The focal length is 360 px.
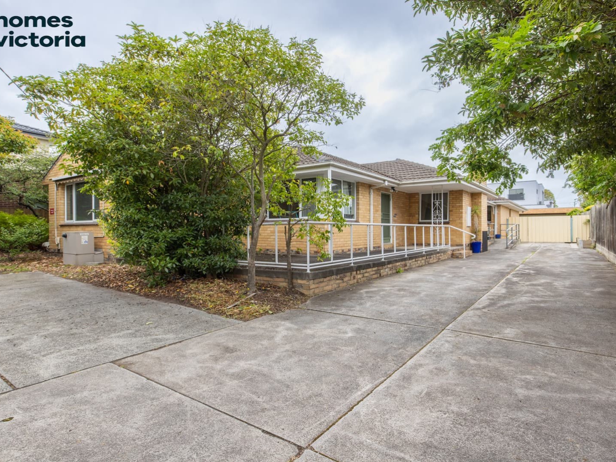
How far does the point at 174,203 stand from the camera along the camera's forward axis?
6.68 meters

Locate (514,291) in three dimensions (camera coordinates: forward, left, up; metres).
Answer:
(6.47, -3.86, -1.14)

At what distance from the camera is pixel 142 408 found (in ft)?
8.44

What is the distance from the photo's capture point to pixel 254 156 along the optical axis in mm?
6070

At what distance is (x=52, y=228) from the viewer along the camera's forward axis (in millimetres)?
13625

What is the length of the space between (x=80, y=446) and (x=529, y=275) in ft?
29.9

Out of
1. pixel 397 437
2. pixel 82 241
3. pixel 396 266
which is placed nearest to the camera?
pixel 397 437

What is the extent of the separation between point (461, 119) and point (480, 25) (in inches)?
53.7

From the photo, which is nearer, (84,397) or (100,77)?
(84,397)

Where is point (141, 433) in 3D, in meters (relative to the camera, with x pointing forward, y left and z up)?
(2.26, 1.01, -1.24)

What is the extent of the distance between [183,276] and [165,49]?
13.6 feet

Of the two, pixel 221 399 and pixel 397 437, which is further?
pixel 221 399

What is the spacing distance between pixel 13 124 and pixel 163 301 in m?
17.5

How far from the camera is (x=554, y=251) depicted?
49.6ft

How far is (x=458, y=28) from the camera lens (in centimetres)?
453

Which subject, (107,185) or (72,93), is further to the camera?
(107,185)

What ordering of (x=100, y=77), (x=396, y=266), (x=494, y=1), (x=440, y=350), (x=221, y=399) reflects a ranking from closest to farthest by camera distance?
1. (x=221, y=399)
2. (x=440, y=350)
3. (x=494, y=1)
4. (x=100, y=77)
5. (x=396, y=266)

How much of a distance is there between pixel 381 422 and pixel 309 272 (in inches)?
160

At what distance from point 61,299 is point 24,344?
253 cm

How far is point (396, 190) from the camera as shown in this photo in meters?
13.4

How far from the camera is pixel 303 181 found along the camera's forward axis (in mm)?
10143

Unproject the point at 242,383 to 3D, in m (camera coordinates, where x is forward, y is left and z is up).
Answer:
(2.94, 0.52, -1.23)

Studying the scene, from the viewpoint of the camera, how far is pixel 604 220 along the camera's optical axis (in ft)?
40.4
